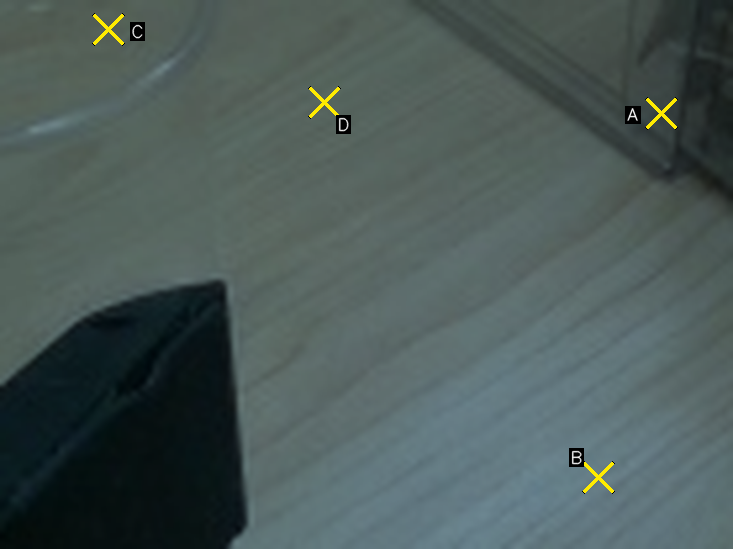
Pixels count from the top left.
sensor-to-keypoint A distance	286 millimetres
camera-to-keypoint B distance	237 millimetres
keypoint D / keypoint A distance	95 millimetres
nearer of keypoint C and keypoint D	keypoint C
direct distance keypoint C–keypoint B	134 millimetres
